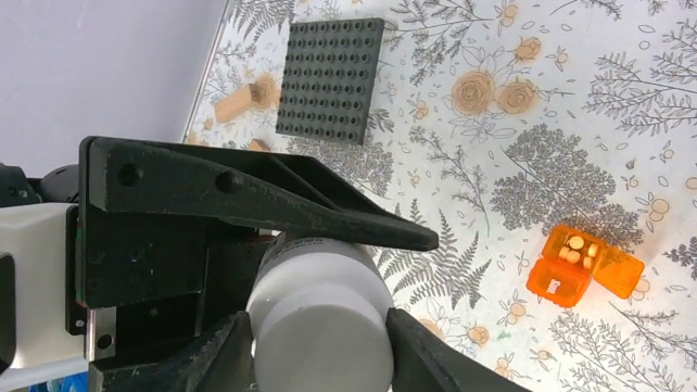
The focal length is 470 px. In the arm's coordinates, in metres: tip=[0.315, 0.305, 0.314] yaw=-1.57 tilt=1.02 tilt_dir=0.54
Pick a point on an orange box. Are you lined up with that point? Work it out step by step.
Orange box: pixel (575, 256)
Spot straight below the gripper: (317, 317)
Offset right in the image ≈ 0.010 m
Offset up in the image ≈ 0.008 m
Image right, in the arm's axes = (cos(yaw), sin(yaw)) = (cos(-1.57), sin(-1.57)) = (0.001, -1.000)
Image up, in the arm's axes = (-sin(yaw), cos(yaw)) = (1.000, 0.001)
Move = offset right × image right + offset up × image up = 0.010 × (0.001, -1.000) + 0.008 × (1.000, 0.001) = (0.008, -0.010) m
New position = tip + move = (0.315, 0.305) + (0.008, -0.010) = (0.323, 0.295) m
Length of the move = √(0.008² + (-0.010)²) = 0.013 m
Lined up (within 0.02 m)? 0.013 < 0.02, so yes
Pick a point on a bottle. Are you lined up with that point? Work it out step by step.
Bottle: pixel (320, 300)
Spot straight below the gripper: (317, 317)
Offset right in the image ≈ 0.014 m
Offset up in the image ≈ 0.008 m
Image right, in the arm's axes = (cos(yaw), sin(yaw)) = (cos(-1.57), sin(-1.57)) = (0.001, -1.000)
Image up, in the arm's axes = (-sin(yaw), cos(yaw)) = (1.000, 0.001)
Move = offset right × image right + offset up × image up = 0.014 × (0.001, -1.000) + 0.008 × (1.000, 0.001) = (0.008, -0.014) m
New position = tip + move = (0.315, 0.305) + (0.008, -0.014) = (0.323, 0.291) m
Length of the move = √(0.008² + (-0.014)²) = 0.016 m
Lined up (within 0.02 m)? 0.016 < 0.02, so yes
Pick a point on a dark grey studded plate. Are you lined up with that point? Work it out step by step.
Dark grey studded plate: pixel (333, 47)
Spot straight below the gripper: (317, 317)
Offset right in the image ≈ -0.234 m, after correcting for the viewing angle (in raw pixels, the point is right of the landing spot)
Offset up in the image ≈ 0.231 m
Image right, in the arm's axes = (cos(yaw), sin(yaw)) = (cos(-1.57), sin(-1.57)) = (0.001, -1.000)
Image up, in the arm's axes = (-sin(yaw), cos(yaw)) = (1.000, 0.001)
Move = offset right × image right + offset up × image up = -0.234 × (0.001, -1.000) + 0.231 × (1.000, 0.001) = (0.231, 0.234) m
New position = tip + move = (0.315, 0.305) + (0.231, 0.234) = (0.546, 0.539) m
Length of the move = √(0.231² + 0.234²) = 0.329 m
Lined up (within 0.02 m)? 0.329 ≥ 0.02, so no
